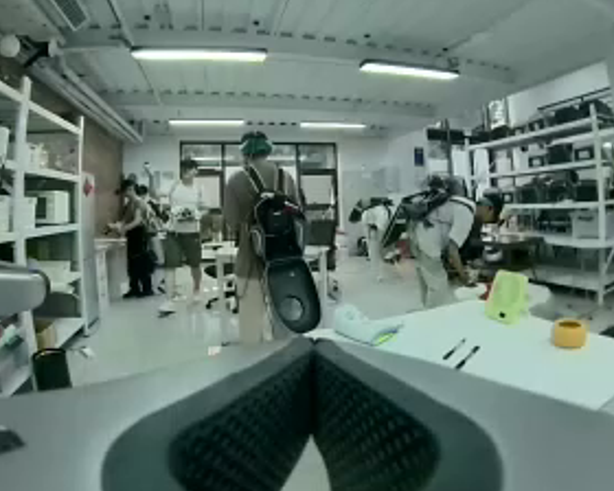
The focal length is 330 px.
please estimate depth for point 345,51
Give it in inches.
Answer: It's 120 in away.
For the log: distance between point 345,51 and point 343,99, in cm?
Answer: Somewhere around 197 cm.
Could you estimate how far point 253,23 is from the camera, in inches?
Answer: 104 in, roughly.
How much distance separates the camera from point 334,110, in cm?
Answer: I'd estimate 493 cm.
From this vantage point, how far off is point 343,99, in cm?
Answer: The depth is 498 cm.
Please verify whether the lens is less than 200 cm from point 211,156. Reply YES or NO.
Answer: NO.
